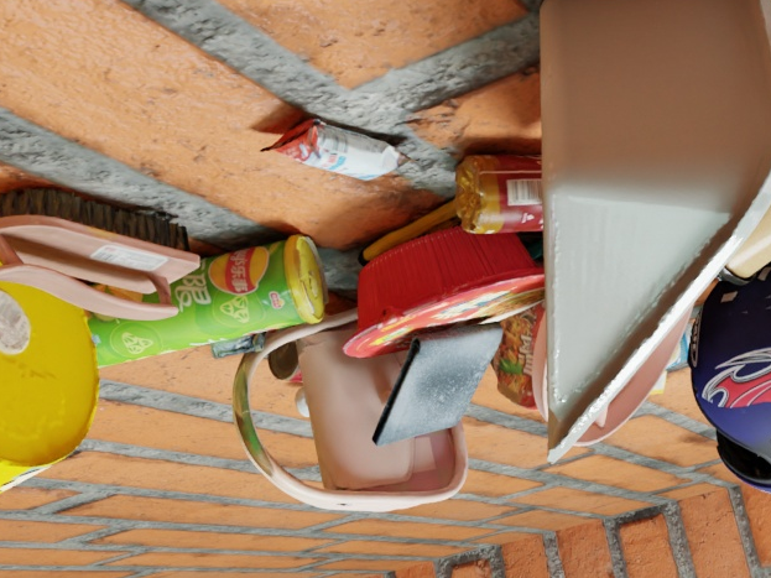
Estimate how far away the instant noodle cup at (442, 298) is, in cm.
93.9
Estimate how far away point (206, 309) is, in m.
0.863
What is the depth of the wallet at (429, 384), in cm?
98.1
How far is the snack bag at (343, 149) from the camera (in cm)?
75.6
